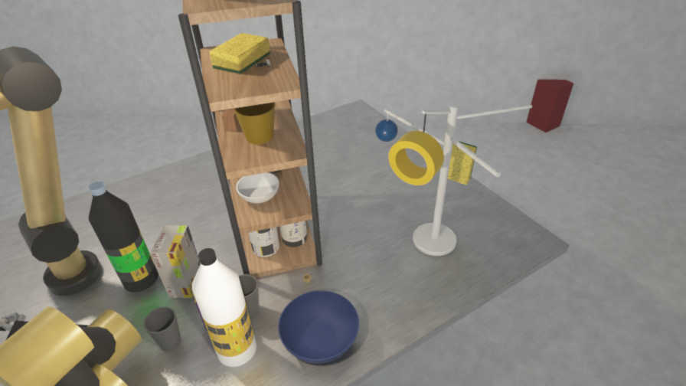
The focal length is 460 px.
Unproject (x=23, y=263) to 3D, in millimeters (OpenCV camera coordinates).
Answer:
(-870, 191, 1240)

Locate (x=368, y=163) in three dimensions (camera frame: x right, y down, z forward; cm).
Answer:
(8.7, -10.0, 155.0)

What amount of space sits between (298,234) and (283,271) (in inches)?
4.07

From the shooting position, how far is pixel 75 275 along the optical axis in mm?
1154

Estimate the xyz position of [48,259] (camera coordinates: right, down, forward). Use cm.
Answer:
(-69.0, 15.5, 106.9)

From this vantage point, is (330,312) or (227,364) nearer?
(227,364)

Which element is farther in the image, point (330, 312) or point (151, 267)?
point (151, 267)

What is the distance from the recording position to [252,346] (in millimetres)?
994

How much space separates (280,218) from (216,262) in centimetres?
27.1

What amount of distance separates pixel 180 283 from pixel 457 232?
747 mm

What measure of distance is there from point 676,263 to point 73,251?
8.960 feet

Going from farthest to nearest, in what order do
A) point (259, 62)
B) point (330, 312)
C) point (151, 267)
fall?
point (151, 267) → point (330, 312) → point (259, 62)

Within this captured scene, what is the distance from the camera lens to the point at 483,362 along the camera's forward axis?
78.24 inches

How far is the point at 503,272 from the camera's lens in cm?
117.2

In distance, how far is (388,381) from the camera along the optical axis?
1.934m

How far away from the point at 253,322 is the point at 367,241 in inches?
14.92

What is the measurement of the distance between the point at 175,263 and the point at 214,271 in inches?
10.56

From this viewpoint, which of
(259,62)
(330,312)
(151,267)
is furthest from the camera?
(151,267)

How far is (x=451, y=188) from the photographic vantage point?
4.717 ft

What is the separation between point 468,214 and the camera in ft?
4.407

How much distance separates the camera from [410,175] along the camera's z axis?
1.006 metres

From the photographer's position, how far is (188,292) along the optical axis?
111.9cm

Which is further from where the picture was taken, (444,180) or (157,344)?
(444,180)
